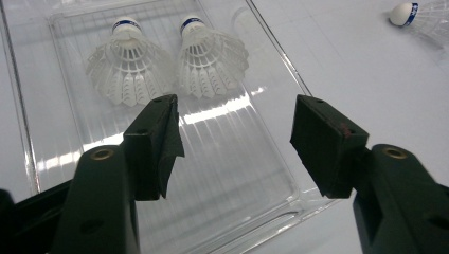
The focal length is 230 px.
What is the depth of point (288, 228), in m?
0.19
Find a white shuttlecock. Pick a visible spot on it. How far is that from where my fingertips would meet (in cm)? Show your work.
Where the fingertips would meet: pixel (234, 117), depth ~ 10.8 cm
White shuttlecock: pixel (129, 71), depth ~ 21.3 cm
Ahead = object depth - fingertip depth = 21.3 - 10.8 = 10.5 cm
Right of the fingertips ~ -9.3 cm
Down from the fingertips ~ -4.7 cm
Distance = sqrt(ahead**2 + right**2 + down**2) = sqrt(10.5**2 + (-9.3)**2 + (-4.7)**2) = 14.8 cm
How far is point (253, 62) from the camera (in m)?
0.24
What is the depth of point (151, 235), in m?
0.17
